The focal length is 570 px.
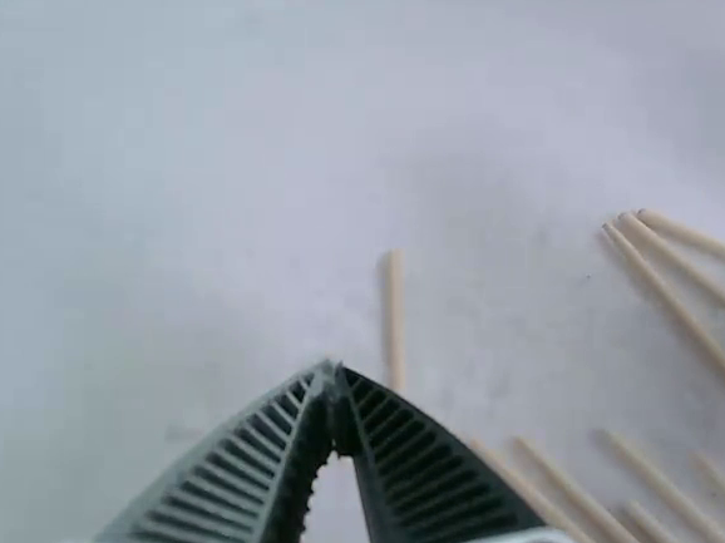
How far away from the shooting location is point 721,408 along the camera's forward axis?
0.186 m

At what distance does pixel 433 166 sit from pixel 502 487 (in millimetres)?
157

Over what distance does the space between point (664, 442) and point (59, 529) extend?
0.626ft

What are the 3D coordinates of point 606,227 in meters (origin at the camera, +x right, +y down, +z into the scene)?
(0.090, -0.016, 0.212)

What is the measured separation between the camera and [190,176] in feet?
0.744

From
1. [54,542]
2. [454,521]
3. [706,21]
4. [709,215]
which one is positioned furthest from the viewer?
[706,21]

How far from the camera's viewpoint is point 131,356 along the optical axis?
19.8 centimetres

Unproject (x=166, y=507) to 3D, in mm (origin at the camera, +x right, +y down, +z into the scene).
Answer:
(-29, 34, 84)

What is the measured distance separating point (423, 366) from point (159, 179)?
127mm

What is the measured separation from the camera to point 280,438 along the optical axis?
3.94 inches

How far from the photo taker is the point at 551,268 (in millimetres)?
207

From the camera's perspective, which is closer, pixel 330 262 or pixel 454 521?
pixel 454 521

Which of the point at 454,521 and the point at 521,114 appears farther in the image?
the point at 521,114

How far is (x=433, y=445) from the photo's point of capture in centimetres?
9.7

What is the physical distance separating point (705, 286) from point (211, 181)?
18.5 cm

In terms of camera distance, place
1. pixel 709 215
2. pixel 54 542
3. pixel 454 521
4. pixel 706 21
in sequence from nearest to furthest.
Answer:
pixel 454 521
pixel 54 542
pixel 709 215
pixel 706 21

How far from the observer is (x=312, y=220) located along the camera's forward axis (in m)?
0.218

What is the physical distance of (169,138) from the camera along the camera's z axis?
0.235m

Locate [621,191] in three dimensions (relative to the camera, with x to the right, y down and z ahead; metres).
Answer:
(0.098, -0.030, 0.218)

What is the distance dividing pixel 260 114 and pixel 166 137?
4.0 centimetres

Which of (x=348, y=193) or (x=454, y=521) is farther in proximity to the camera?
(x=348, y=193)

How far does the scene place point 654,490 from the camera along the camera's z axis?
0.177 meters

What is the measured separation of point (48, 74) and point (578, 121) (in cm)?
22.9
